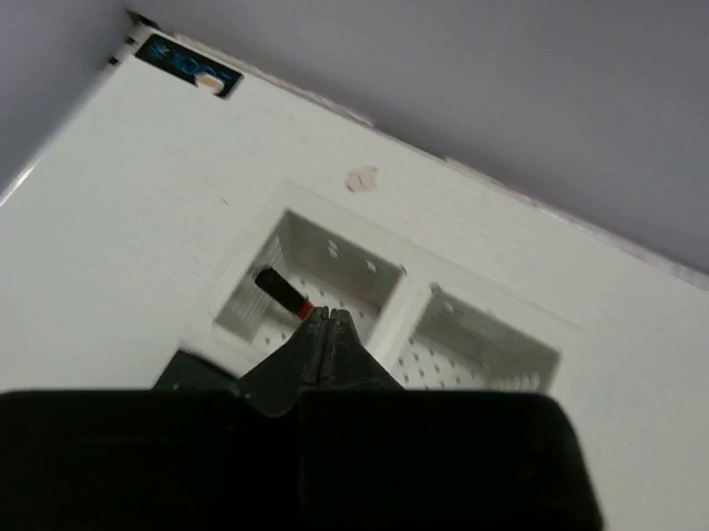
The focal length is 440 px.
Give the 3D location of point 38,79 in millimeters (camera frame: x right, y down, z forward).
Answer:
(-294, -182, 410)

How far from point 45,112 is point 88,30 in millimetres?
94

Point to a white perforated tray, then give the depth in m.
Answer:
(332,247), 0.259 m

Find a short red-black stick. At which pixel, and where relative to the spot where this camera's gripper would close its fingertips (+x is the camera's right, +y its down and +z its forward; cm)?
[283,295], offset (-3.5, 0.0, 12.8)

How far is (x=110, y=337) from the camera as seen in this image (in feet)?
1.14

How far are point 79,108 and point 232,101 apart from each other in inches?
5.75

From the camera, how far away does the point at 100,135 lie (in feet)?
1.32

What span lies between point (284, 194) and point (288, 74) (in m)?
0.24

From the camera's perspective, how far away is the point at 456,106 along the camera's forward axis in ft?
1.19

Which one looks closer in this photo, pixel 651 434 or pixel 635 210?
pixel 651 434

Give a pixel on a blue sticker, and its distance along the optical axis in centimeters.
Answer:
[188, 64], 42.9 centimeters

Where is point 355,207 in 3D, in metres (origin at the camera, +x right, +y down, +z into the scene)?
(0.008, -0.056, 0.390)

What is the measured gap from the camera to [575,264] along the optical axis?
0.38 metres

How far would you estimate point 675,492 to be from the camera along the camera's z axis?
327 millimetres

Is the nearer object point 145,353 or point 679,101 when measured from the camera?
point 679,101

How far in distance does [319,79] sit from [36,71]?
0.27 meters

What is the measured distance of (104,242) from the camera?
371 mm

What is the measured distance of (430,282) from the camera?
23.3cm

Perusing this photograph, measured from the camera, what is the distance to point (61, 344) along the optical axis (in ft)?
1.13

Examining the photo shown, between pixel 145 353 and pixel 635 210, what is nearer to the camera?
pixel 145 353
